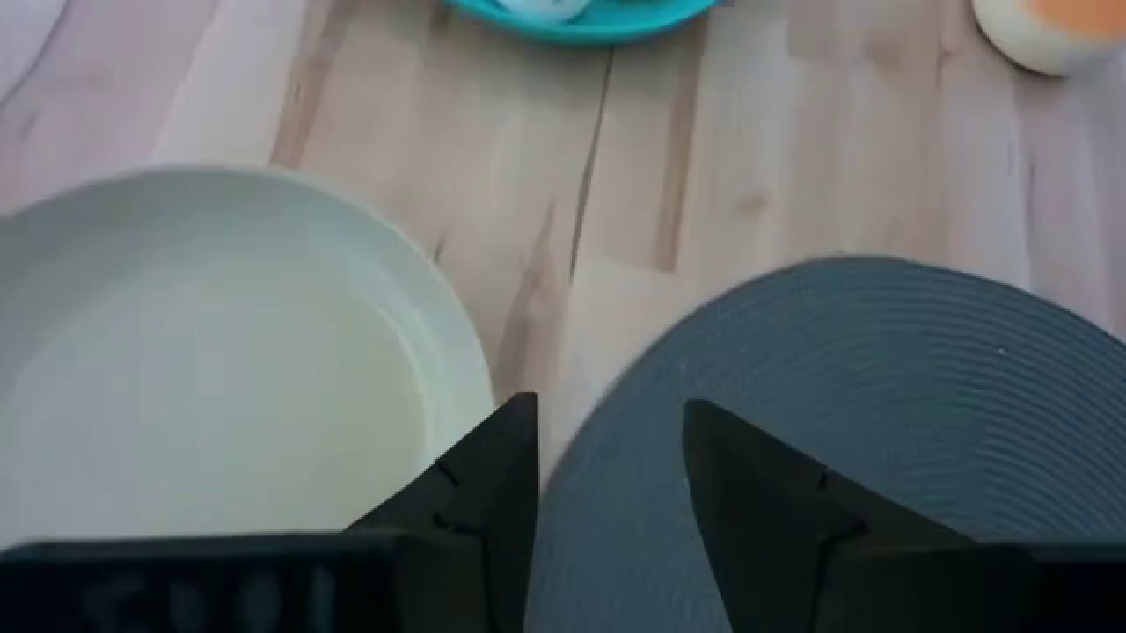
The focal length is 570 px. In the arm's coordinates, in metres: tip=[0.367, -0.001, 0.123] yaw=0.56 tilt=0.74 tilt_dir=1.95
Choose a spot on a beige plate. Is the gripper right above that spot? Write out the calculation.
Beige plate: pixel (213, 352)
Going straight down, the gripper lands at: (546, 483)
Error right in the image ≈ -0.125 m
Error up in the image ≈ 0.044 m
Image right, in the arm's axes = (cos(yaw), sin(yaw)) = (cos(0.56), sin(0.56)) = (0.847, 0.531)
Image up, in the arm's axes = (-sin(yaw), cos(yaw)) = (-0.531, 0.847)
Move = error right × image right + error up × image up = -0.125 × (0.847, 0.531) + 0.044 × (-0.531, 0.847) = (-0.129, -0.029) m
New position = tip + move = (0.367, -0.001) + (-0.129, -0.029) = (0.238, -0.030) m
Distance to move = √((-0.129)² + (-0.029)²) = 0.132 m
Lined up (within 0.02 m)? 0.132 ≥ 0.02, so no
